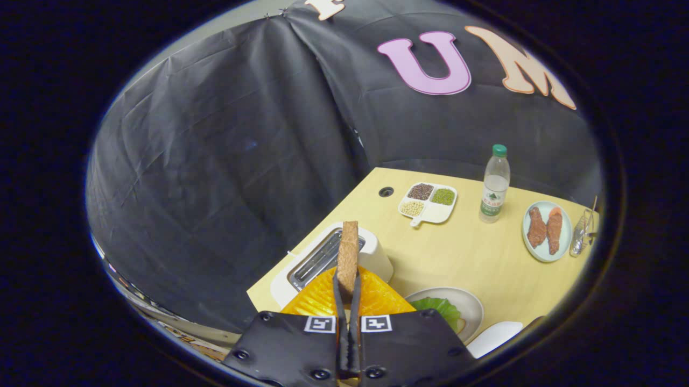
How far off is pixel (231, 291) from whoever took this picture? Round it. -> The camera is separated from pixel (231, 291) by 26in.
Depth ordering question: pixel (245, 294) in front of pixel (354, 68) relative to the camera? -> No.
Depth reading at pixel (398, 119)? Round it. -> The camera sees pixel (398, 119) at a depth of 22in.
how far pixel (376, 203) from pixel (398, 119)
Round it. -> Straight-line distance, pixel (376, 203) to pixel (398, 119): 15in.
